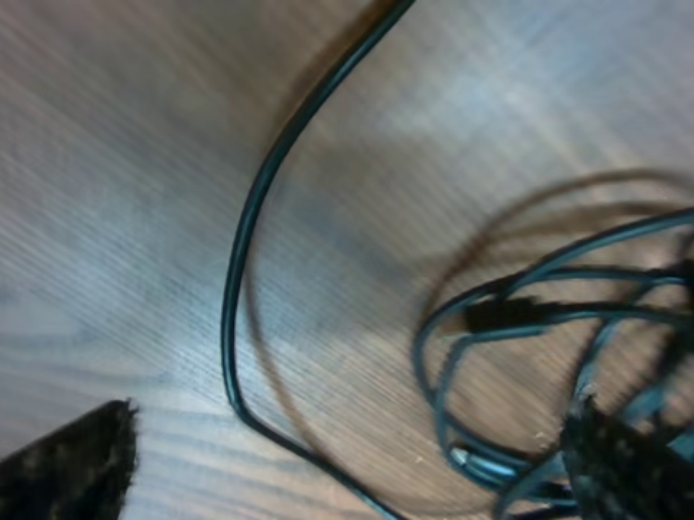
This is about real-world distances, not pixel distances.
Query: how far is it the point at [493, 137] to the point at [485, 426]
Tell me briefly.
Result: Approximately 11.7 centimeters.
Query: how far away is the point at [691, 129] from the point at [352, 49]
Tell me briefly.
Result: About 10.6 centimeters.
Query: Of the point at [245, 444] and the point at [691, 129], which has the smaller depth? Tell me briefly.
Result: The point at [691, 129] is closest.
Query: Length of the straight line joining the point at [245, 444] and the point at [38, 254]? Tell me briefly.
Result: Close to 10.5 centimeters.
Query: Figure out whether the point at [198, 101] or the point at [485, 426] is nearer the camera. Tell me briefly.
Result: The point at [198, 101] is nearer the lens.
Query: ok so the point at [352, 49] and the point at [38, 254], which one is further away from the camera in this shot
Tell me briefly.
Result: The more distant is the point at [38, 254].
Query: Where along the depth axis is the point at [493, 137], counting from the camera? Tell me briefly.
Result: Roughly 14.2 centimeters.
